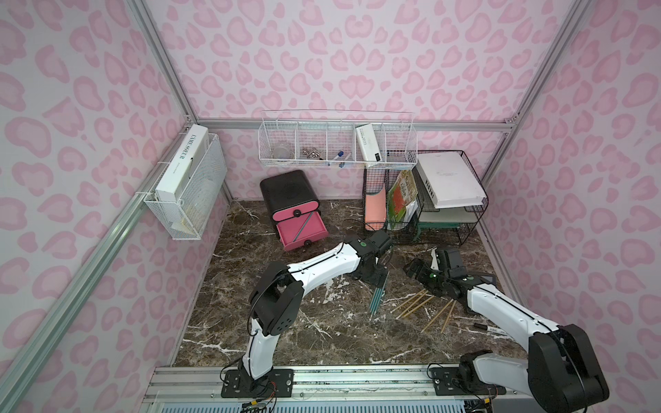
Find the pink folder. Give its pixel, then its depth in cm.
(375, 205), 111.2 cm
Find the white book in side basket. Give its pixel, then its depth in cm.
(179, 173), 69.4 cm
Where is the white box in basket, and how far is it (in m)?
(369, 146), 0.935 m
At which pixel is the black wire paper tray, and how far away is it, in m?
(465, 218), 0.923 m
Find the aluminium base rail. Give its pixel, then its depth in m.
(205, 384), 0.763 m
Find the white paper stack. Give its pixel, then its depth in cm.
(452, 183), 93.7 cm
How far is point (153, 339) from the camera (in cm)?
77.5
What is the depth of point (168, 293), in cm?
84.6
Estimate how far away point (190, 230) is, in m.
0.784
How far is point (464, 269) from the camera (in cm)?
69.2
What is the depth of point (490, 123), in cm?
97.3
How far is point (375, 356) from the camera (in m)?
0.798
